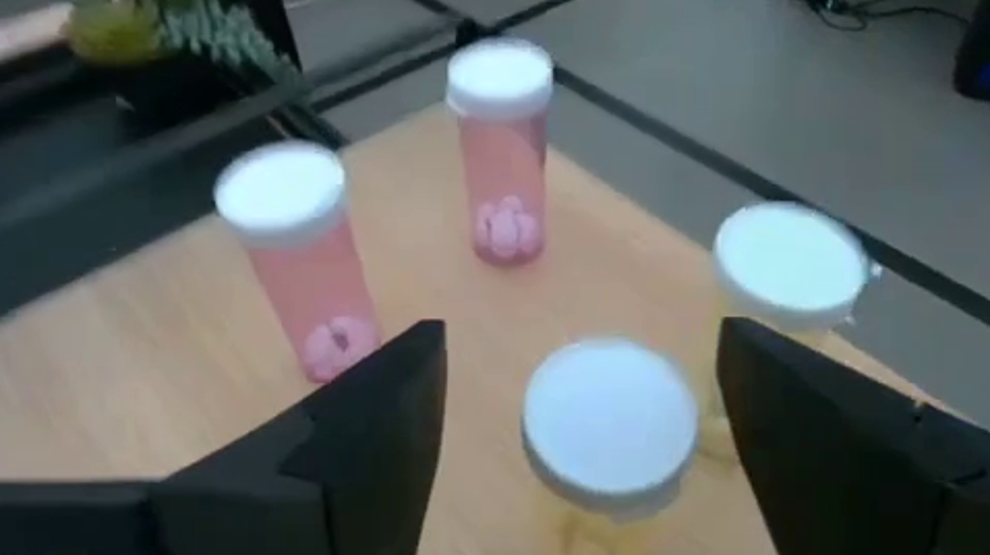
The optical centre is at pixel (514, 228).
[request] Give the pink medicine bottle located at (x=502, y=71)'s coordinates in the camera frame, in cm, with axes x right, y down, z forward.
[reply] (-0.3, -4.0, 16.7)
